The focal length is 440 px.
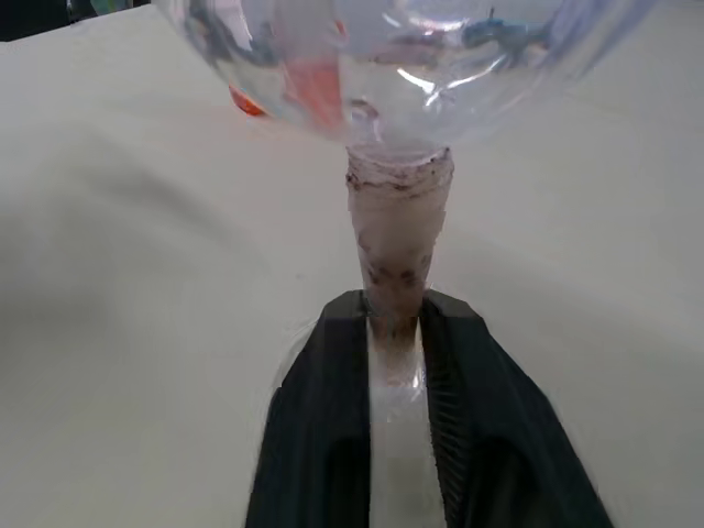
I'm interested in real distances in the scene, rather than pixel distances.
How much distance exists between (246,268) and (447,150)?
125 mm

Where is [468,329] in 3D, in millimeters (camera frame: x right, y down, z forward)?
(21, 11, 74)

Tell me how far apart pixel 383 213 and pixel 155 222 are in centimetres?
16.7

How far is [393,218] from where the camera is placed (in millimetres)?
69

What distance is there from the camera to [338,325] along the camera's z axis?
7.5 centimetres

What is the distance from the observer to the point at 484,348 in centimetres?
7.0

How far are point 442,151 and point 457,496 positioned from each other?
5.4 cm

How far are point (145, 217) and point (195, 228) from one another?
0.098 ft

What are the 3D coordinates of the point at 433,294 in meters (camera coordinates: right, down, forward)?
(0.018, 0.006, 0.091)

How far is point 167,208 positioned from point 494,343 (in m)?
0.184

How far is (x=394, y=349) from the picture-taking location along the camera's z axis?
95 millimetres

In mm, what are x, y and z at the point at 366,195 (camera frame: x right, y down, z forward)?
(3, -11, 68)

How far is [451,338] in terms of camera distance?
7.3cm

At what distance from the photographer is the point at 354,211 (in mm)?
72

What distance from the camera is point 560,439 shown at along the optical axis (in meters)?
0.062

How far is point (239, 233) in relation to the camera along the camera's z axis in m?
0.194

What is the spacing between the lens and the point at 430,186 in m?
0.067

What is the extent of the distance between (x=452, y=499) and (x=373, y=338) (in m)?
0.034
